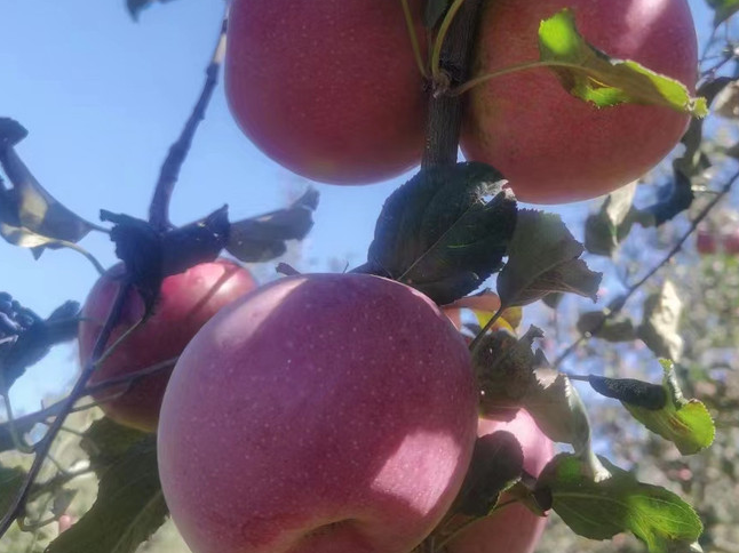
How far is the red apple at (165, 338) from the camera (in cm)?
34.4
